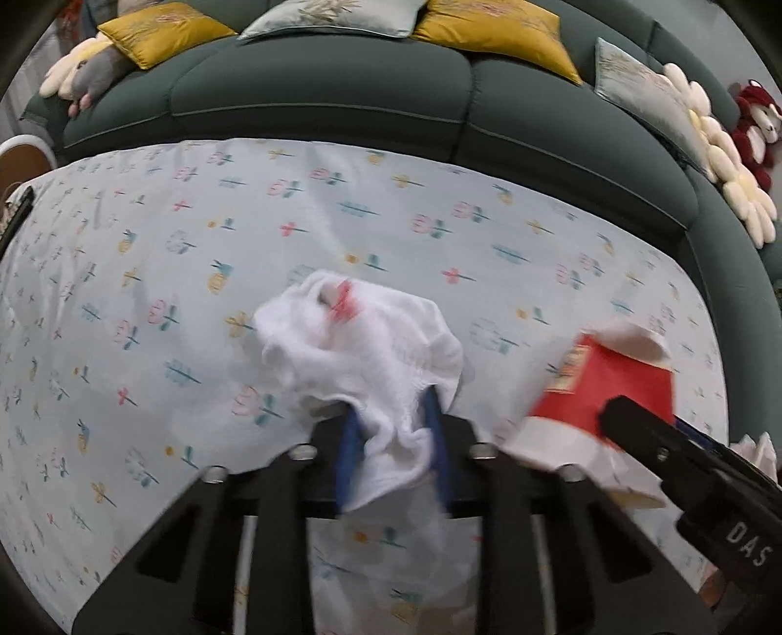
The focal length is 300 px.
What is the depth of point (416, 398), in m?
0.111
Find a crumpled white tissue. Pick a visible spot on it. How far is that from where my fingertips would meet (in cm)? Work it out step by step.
Where the fingertips would meet: at (391, 395), depth ≈ 13.1 cm
Crumpled white tissue: at (361, 352), depth ≈ 11.3 cm
Ahead = object depth - fingertip depth = 11.3 - 13.1 = -1.8 cm
Right of the fingertips ≈ -1.1 cm
Down from the fingertips ≈ -2.1 cm
Distance = sqrt(ahead^2 + right^2 + down^2) = sqrt((-1.8)^2 + (-1.1)^2 + (-2.1)^2) = 3.0 cm
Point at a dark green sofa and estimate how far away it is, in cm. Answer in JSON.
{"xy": [341, 88], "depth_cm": 44.5}
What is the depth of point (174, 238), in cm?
15.3
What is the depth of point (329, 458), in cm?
7.8
